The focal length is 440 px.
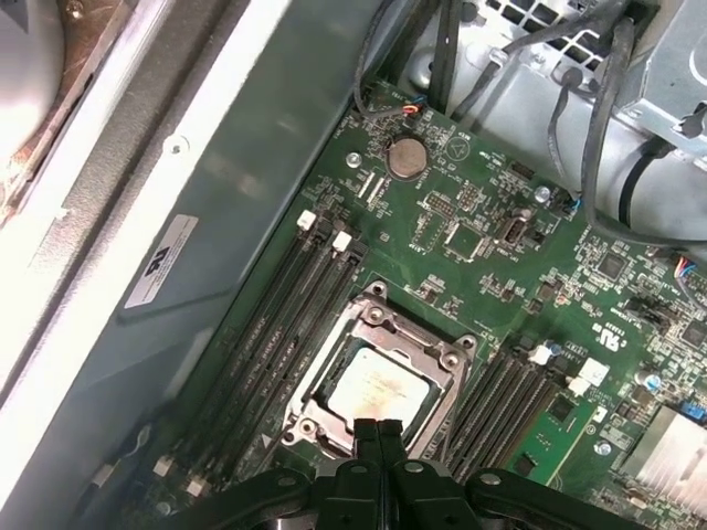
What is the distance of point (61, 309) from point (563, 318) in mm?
226

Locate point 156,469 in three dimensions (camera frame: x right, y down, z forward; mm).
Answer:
(-99, 102, 222)

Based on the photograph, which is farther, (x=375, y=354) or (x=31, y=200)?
(x=31, y=200)

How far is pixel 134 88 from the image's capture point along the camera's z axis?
0.083 meters

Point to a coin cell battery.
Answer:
[404, 158]

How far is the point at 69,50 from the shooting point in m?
0.249

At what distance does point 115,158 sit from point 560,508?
119 millimetres

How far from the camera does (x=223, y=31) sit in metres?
0.084

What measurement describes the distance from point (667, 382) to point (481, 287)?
0.373 feet

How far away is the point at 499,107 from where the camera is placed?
0.244m

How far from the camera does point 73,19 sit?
247mm

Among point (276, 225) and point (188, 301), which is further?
point (276, 225)

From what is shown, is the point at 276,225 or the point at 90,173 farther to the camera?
the point at 276,225

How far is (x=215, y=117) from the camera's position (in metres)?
0.085

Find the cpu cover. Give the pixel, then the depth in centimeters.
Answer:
[409,331], 22.9 centimeters

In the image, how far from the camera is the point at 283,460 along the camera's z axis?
0.783 ft

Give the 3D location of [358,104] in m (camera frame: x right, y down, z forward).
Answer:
(0.004, -0.079, 0.209)

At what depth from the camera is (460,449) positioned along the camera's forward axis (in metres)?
0.234

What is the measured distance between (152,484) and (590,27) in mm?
323

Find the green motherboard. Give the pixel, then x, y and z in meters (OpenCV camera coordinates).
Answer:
(486, 200), at (0.072, -0.037, 0.231)
